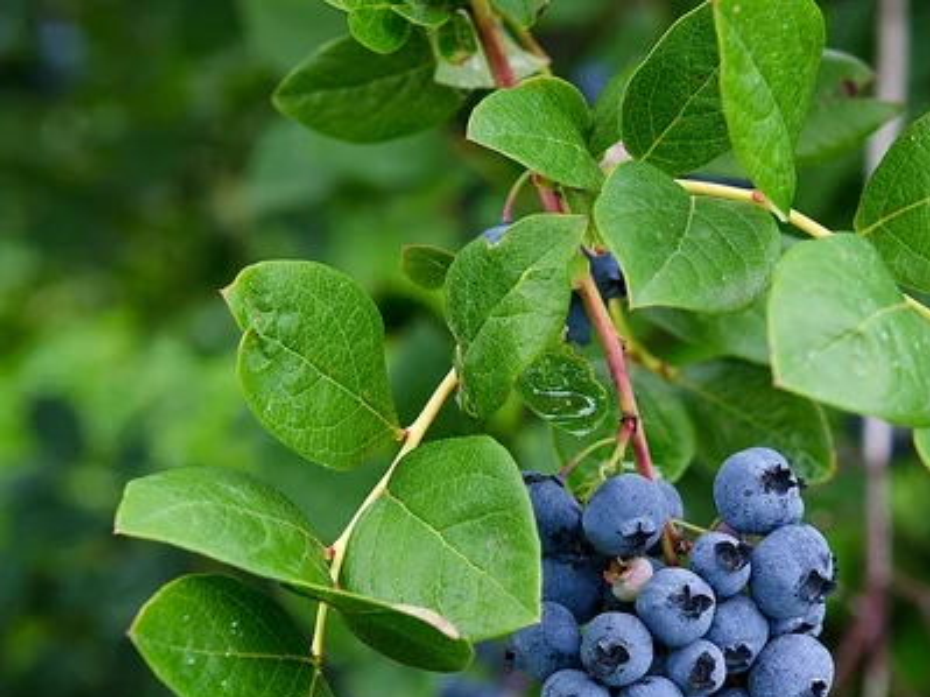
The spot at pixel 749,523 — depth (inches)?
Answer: 13.1 in or so.
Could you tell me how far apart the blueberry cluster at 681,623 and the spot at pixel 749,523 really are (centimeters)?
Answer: About 2.2 cm apart.
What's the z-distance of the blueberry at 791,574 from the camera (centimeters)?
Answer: Maybe 32.6 cm.
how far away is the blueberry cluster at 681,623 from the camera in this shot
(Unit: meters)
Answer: That's 0.318 m.
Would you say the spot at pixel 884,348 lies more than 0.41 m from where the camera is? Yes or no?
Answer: no
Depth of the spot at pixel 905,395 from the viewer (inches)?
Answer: 12.0 in from the camera.
